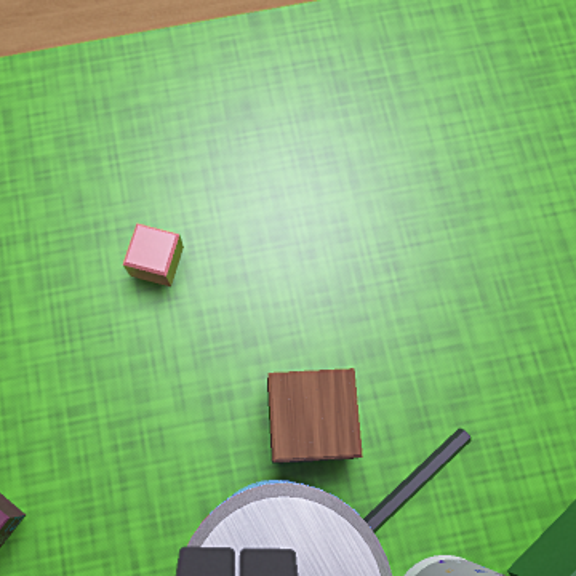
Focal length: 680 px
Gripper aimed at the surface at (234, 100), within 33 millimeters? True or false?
false
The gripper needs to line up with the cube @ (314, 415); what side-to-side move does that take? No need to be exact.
right 31 millimeters
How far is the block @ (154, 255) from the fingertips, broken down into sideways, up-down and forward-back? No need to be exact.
left 44 millimeters / up 1 millimeter / forward 224 millimeters
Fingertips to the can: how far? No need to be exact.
about 91 millimeters
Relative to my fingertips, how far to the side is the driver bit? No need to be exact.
right 81 millimeters
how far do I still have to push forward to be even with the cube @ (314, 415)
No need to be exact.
about 168 millimeters
